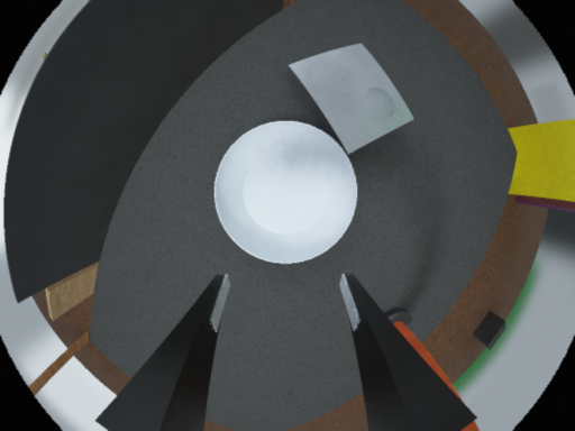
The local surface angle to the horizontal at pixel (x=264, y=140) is 52°.
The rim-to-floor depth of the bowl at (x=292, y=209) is 42 mm.
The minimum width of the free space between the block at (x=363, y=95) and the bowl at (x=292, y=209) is 6 mm.
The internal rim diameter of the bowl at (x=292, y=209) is 170 mm.
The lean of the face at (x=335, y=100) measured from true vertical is 90°.
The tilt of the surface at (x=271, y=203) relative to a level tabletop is 0°.
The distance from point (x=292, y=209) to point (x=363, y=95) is 189 mm.
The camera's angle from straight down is 8°.
